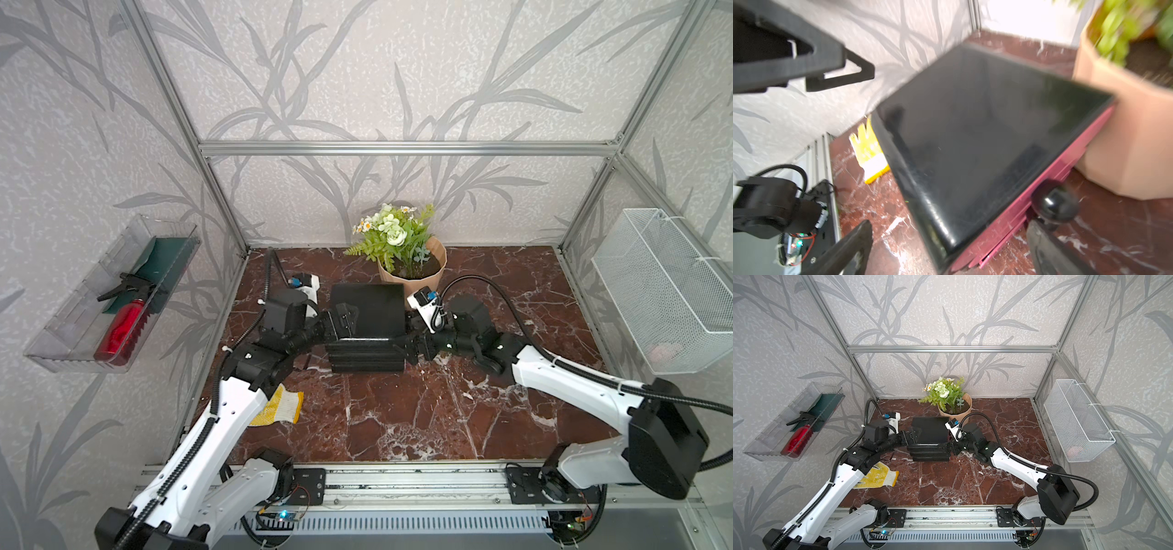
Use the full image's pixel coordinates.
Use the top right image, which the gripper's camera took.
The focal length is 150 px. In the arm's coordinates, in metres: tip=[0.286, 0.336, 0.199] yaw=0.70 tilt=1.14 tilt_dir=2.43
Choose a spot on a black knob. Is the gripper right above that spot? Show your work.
Black knob: pixel (1054, 205)
Going straight down, the gripper lands at: (952, 229)
Gap right in the image ≈ 0.069 m
Gap up in the image ≈ 0.015 m
Image right, in the arm's axes = (cos(yaw), sin(yaw)) = (cos(0.70), sin(0.70)) = (0.765, 0.644)
Image up, in the arm's axes = (-sin(yaw), cos(yaw)) = (-0.644, 0.765)
Move = gap right × image right + gap up × image up = 0.069 × (0.765, 0.644) + 0.015 × (-0.644, 0.765) = (0.043, 0.056) m
Target = tip + move = (0.286, 0.336) + (0.043, 0.056) = (0.329, 0.392) m
Distance to move = √(0.043² + 0.056²) = 0.071 m
Lined up (within 0.02 m)? 0.071 ≥ 0.02, so no
